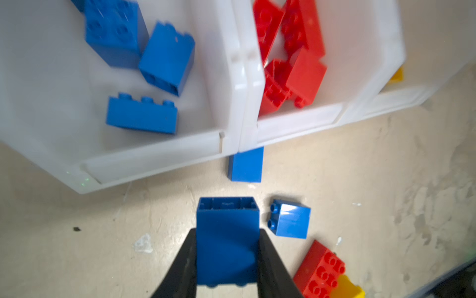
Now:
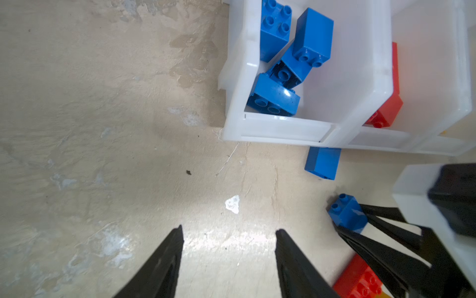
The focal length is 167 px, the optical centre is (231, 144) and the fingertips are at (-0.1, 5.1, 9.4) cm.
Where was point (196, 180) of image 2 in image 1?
[89, 234]
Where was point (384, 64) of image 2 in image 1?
[237, 46]
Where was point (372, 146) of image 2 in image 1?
[295, 134]
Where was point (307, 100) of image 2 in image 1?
[210, 97]
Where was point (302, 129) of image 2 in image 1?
[180, 151]
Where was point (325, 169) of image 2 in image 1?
[246, 175]
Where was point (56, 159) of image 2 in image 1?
out of view
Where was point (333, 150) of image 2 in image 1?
[250, 150]
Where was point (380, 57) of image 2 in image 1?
[232, 38]
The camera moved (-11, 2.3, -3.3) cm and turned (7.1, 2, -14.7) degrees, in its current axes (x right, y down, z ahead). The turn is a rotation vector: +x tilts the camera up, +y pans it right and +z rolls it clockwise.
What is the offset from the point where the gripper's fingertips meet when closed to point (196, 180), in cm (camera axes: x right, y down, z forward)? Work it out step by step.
Match in image 1: (89, 234)
Lens distortion: small
With the camera's turn undone = (89, 234) rotated by (-7.1, -2, 14.7) degrees = (46, 221)
Shift in x = 46 - 196 = -150 px
Pixels from centre = 46 - 231 = -185 px
Depth = (focal length * move right - pixels from centre * move ahead) / shift = (167 * (-11) - (-185) * (-3.3)) / (-150) = (-1837 - 610.5) / (-150) = -2447.5 / (-150) = 16.3 cm
Right of the camera ≈ -3.4 cm
Down from the camera ≈ 3.3 cm
From the fingertips = (right, down, depth) - fingertips = (-3.4, 3.3, 16.3) - (-0.1, 5.1, 9.4) = (-3.3, -1.8, 6.9) cm
Between the fingers? no
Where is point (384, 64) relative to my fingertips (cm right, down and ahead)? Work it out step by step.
Match in image 1: (237, 46)
Lens distortion: small
With the camera's turn undone = (237, 46) rotated by (-7.1, -2, 14.7) degrees = (252, 76)
Shift in x = 252 - 384 = -132 px
Pixels from centre = 252 - 231 = 21 px
Depth = (focal length * move right - pixels from centre * move ahead) / shift = (167 * (-11) - 21 * (-3.3)) / (-132) = (-1837 - (-69.3)) / (-132) = -1767.7 / (-132) = 13.4 cm
Right of the camera ≈ 12.4 cm
Down from the camera ≈ -6.0 cm
From the fingertips = (right, down, depth) - fingertips = (12.4, -6.0, 13.4) - (-0.1, 5.1, 9.4) = (12.5, -11.1, 4.0) cm
Between the fingers? no
